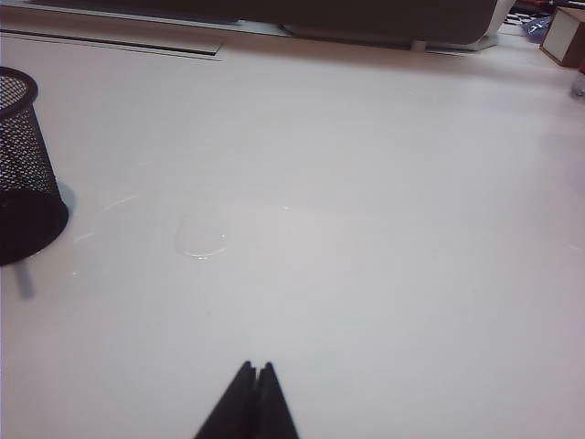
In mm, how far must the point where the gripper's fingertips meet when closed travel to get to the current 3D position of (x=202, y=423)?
125

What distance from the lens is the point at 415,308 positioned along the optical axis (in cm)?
26.7

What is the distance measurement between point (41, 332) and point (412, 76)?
567mm

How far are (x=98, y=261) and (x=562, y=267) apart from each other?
33.1 cm

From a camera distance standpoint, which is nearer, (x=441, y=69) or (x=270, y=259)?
(x=270, y=259)

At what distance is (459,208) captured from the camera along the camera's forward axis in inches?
14.21

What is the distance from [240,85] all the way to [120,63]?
0.546 ft

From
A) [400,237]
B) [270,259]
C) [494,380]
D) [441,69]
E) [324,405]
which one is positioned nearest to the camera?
[324,405]

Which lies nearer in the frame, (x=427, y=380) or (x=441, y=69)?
(x=427, y=380)

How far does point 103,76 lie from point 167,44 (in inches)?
5.88

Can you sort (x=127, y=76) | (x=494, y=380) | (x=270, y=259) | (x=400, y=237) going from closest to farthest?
(x=494, y=380)
(x=270, y=259)
(x=400, y=237)
(x=127, y=76)

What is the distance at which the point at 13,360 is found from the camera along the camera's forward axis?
0.707 ft

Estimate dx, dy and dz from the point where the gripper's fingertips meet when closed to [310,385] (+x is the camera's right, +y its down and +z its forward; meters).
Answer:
(0.016, 0.051, 0.124)

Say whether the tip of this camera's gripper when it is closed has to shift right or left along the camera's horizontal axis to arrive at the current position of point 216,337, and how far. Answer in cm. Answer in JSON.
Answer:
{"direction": "left", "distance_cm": 3.8}

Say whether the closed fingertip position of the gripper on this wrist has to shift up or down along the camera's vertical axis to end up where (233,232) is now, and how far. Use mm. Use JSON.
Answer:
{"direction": "up", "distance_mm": 26}

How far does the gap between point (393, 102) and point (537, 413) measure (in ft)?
1.31

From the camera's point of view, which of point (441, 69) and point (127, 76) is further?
point (441, 69)

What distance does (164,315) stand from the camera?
24.6 centimetres

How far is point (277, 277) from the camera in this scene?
27.7 centimetres

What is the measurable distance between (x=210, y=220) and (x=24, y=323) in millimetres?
133

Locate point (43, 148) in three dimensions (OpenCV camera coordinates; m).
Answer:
(-0.171, -0.047, 0.282)

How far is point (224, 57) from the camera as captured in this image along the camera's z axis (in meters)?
0.61

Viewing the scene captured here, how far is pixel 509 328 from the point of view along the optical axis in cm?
26.2

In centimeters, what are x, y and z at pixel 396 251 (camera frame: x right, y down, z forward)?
(7.3, 2.5, 30.9)

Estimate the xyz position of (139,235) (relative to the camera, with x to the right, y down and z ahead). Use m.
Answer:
(-0.113, 0.012, 0.297)

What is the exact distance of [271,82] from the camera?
0.55 meters

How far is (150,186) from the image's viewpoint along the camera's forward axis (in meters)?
0.35
